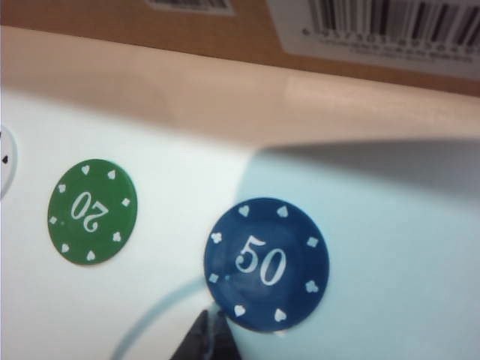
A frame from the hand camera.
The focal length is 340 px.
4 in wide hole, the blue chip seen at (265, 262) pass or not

yes

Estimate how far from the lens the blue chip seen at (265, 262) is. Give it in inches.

approx. 4.0 in

